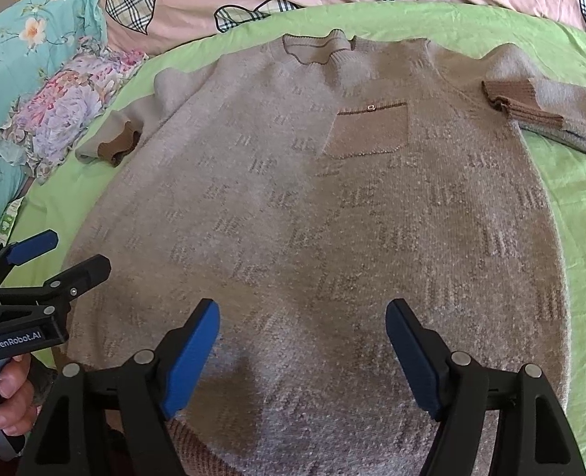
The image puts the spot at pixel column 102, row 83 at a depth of 20.8 inches.
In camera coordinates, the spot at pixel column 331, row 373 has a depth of 5.0 inches.
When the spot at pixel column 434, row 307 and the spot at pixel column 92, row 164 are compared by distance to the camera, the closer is the spot at pixel column 434, row 307.
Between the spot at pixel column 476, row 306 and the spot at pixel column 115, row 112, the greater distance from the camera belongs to the spot at pixel column 115, row 112.
